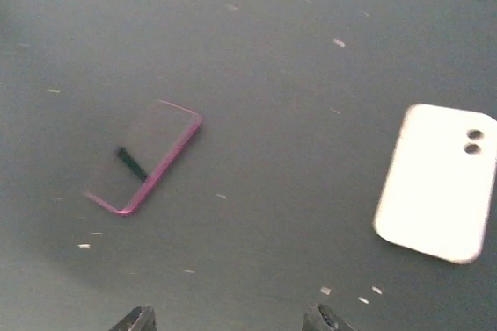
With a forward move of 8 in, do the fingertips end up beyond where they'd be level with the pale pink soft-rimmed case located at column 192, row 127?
nope
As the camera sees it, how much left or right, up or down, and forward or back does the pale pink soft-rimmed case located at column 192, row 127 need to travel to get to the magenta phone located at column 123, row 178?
3.0 in left, 2.4 in down, 0.5 in back
